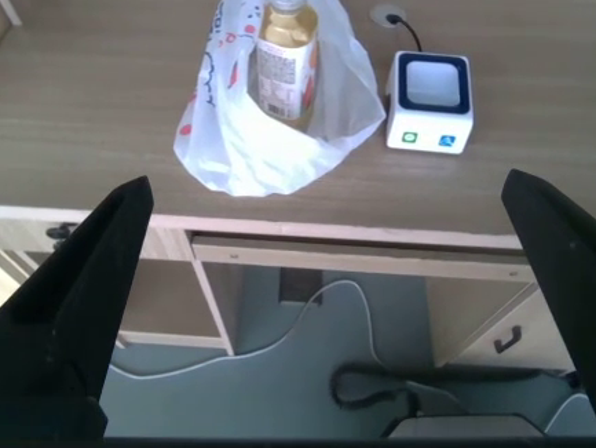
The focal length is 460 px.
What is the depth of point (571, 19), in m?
0.727
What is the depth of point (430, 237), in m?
0.514
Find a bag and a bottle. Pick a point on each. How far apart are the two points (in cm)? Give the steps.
Bag: at (245, 153), depth ≈ 47.5 cm
Bottle: at (288, 35), depth ≈ 48.4 cm
Offset across the image ≈ 13.4 cm
Depth offset = 48.4 - 47.5 = 0.9 cm
Straight-line distance = √(offset across the image² + depth offset²) = √(13.4² + 0.9²) = 13.4 cm
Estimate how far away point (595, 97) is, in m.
0.629
